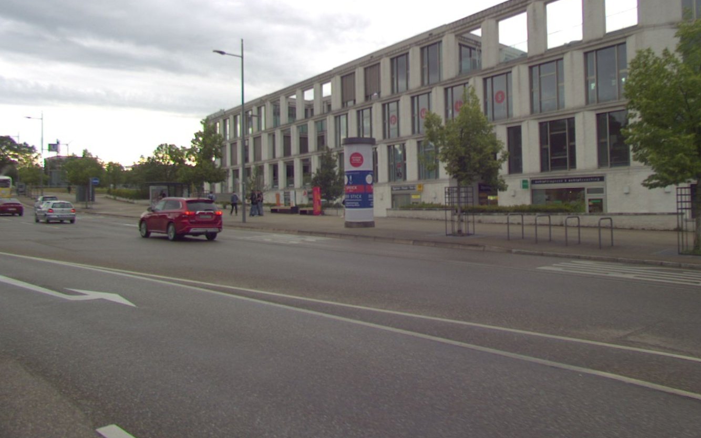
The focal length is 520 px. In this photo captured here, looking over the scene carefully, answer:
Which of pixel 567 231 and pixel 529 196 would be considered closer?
pixel 567 231

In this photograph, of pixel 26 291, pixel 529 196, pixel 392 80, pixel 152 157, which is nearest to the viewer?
pixel 26 291

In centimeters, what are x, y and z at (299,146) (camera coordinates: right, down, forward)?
(-614, -859, 6336)

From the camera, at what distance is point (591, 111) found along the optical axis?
31.3m

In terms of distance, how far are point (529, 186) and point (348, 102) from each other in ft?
80.0

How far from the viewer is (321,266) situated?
42.3 ft

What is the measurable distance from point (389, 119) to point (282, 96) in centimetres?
2197

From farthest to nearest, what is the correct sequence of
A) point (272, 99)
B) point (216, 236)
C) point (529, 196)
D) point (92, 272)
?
point (272, 99)
point (529, 196)
point (216, 236)
point (92, 272)

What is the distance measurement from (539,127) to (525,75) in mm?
3691

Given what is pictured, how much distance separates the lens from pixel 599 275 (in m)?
11.0

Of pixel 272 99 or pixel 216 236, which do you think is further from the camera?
pixel 272 99

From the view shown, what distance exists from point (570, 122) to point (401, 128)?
53.5 ft

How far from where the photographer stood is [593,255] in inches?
548

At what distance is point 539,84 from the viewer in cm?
3466

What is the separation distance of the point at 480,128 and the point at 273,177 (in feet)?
176

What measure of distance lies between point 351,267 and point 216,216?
29.0 ft

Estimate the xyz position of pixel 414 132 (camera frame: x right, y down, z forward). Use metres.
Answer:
(5.72, -7.50, 45.90)

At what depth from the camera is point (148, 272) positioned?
37.2ft

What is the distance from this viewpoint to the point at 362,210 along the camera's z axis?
24.3m

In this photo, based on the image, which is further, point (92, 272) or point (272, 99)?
point (272, 99)

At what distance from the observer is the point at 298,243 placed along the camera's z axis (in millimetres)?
19954

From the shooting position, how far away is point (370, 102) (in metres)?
51.0

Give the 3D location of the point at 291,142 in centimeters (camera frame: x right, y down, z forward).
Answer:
(-701, -905, 6376)
